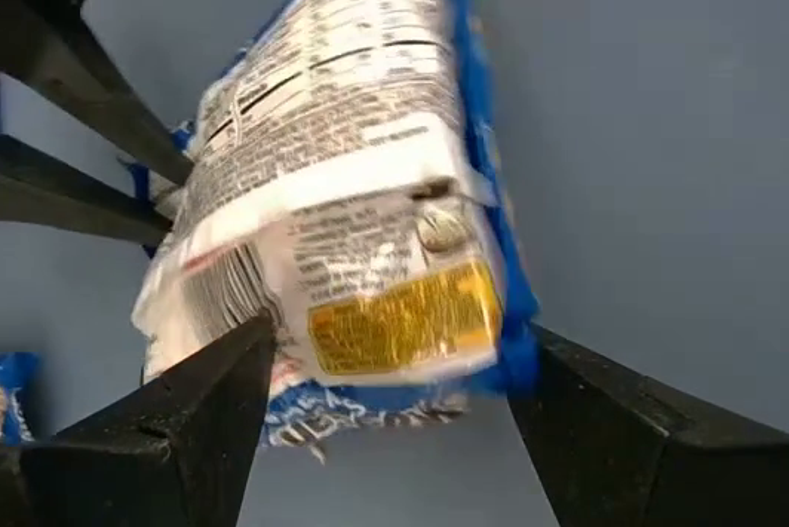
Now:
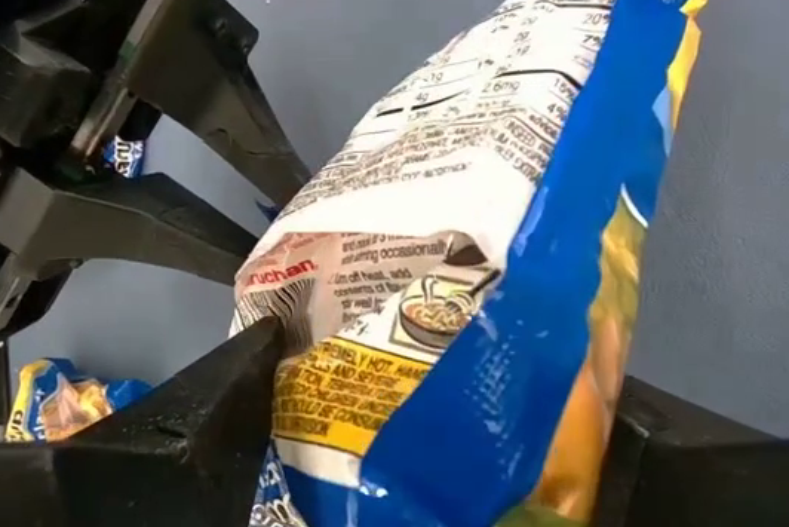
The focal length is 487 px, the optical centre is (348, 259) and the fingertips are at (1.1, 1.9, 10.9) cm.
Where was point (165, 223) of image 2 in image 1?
[14, 179]
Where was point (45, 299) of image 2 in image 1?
out of view
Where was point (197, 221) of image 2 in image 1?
[51, 177]
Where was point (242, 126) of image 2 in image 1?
[78, 77]
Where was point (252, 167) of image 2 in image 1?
[95, 116]
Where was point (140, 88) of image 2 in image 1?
out of view
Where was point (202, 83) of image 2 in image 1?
[28, 35]
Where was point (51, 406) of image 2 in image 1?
out of view
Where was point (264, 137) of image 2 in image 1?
[105, 87]
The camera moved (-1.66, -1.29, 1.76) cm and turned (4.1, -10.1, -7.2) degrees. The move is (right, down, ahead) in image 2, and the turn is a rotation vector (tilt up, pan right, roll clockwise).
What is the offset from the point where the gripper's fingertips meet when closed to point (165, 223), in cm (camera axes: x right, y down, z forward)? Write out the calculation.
Same point in image 1: (14, 179)
Lens distortion: small
Corrected for the turn = (14, 179) rotated by (-4.1, 10.1, 7.2) degrees = (139, 188)
Shift in y = 188 - 223 = -35 px
Pixels from centre = 188 - 259 = -71 px
Depth = (focal length * move down - pixels from centre * move ahead) / shift = (487 * (-1.29) - (-71) * 1.76) / (-35) = (-628.23 - (-124.96)) / (-35) = -503.27 / (-35) = 14.4 cm
Right of the camera = (x - centre x) * depth / focal length = (165 - 348) * 14.4 / 487 = -5.4 cm
Down from the camera = (y - centre y) * depth / focal length = (223 - 259) * 14.4 / 487 = -1.1 cm
From the fingertips = (right, down, depth) - fingertips = (-5.4, -1.1, 14.4) - (1.1, 1.9, 10.9) = (-6.5, -3.0, 3.5) cm
Would closing now pinch that exact spot? no
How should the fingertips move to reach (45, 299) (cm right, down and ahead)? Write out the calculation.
Same point in image 1: out of view, so can't triangulate
Depth by eye ~ 16.3 cm
Right of the camera ~ -10.3 cm
Down from the camera ~ 1.3 cm
From the fingertips = (right, down, depth) - fingertips = (-10.3, 1.3, 16.3) - (1.1, 1.9, 10.9) = (-11.4, -0.6, 5.4) cm
Would closing now pinch that exact spot? no
